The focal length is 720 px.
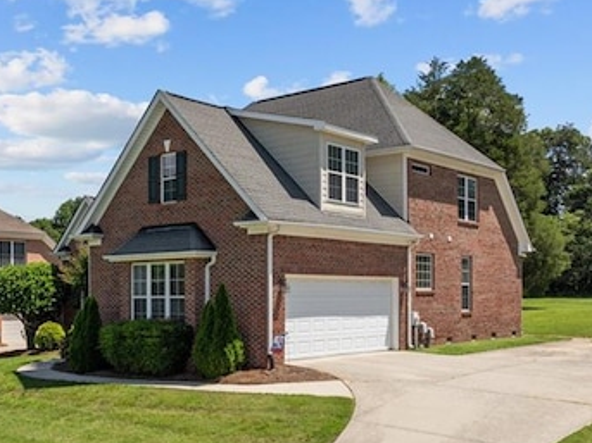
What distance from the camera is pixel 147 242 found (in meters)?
18.7

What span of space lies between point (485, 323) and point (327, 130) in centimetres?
1093

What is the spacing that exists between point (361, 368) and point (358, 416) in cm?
513

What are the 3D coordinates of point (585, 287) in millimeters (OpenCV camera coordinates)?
(24131, 5696, 63953)

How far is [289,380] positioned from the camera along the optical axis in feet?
51.0

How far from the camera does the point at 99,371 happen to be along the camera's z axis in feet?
59.8

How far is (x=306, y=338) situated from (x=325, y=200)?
3.71 meters

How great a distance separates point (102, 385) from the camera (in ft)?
51.0

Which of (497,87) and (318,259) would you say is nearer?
(318,259)

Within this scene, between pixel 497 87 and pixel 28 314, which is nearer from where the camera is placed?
pixel 28 314

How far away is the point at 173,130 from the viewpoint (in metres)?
19.2

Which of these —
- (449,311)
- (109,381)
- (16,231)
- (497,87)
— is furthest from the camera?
(497,87)

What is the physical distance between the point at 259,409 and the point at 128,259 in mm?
7456

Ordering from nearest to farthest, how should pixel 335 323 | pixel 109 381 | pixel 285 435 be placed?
pixel 285 435
pixel 109 381
pixel 335 323

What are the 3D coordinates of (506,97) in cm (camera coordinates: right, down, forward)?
(1164, -687, 4304)

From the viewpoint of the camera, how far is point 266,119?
66.5 ft

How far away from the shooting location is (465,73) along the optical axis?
143 ft

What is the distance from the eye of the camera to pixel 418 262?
23.1m

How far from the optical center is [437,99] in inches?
1742

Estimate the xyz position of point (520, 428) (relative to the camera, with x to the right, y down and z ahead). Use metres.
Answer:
(3.32, 3.11, 11.01)

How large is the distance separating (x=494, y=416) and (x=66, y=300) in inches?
776

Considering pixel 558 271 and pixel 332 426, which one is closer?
pixel 332 426

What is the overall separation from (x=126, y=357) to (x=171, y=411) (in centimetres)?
482
